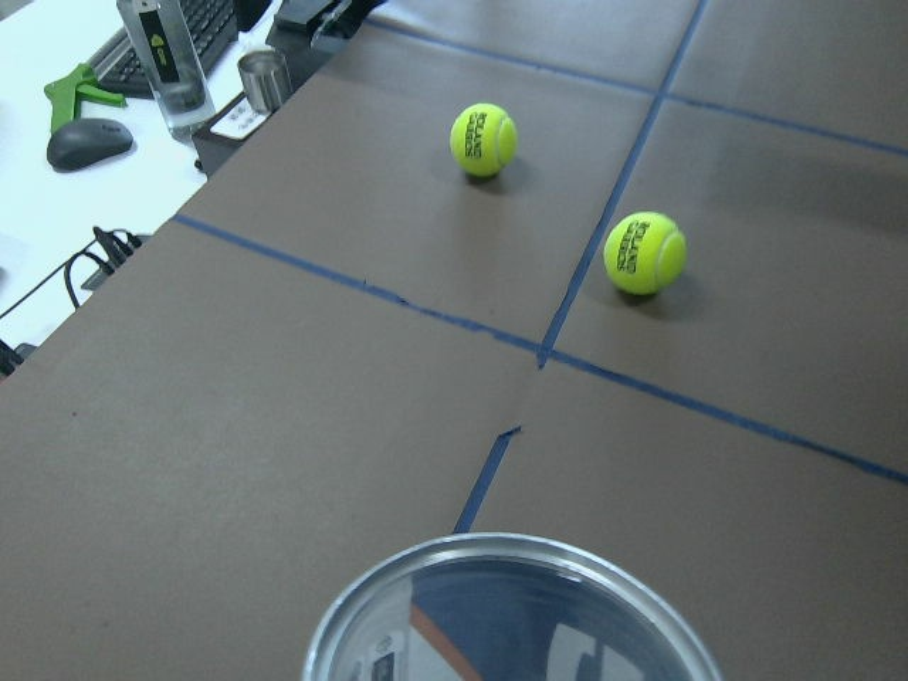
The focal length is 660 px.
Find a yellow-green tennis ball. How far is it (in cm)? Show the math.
Location: (644, 251)
Edge pixels: (603, 253), (685, 253)
Size in pixels = 685 − 603 = 82 px
True size ≈ 6.9 cm
Distance = focal length × true size / size in pixels = 660 × 6.9 / 82 = 55.5 cm
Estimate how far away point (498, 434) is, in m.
0.512
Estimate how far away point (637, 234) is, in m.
0.560
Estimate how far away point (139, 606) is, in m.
0.433
